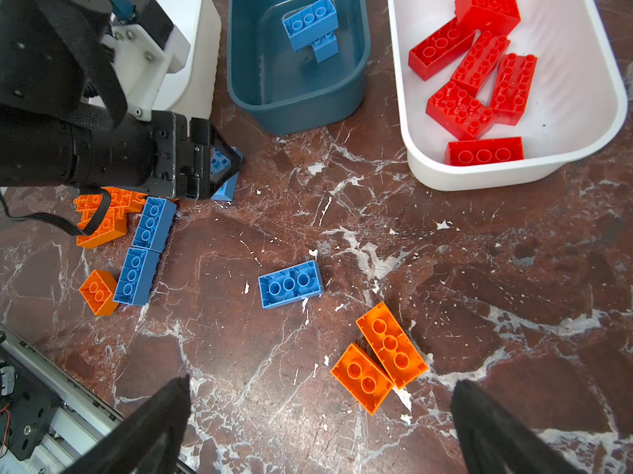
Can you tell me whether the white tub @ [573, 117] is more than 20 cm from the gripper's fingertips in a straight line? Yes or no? Yes.
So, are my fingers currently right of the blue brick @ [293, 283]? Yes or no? Yes.
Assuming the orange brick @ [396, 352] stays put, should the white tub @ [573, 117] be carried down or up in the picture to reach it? down
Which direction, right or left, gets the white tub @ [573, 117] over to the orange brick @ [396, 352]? left
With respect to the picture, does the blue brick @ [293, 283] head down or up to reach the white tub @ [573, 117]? up
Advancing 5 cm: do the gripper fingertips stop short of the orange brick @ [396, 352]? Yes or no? Yes.
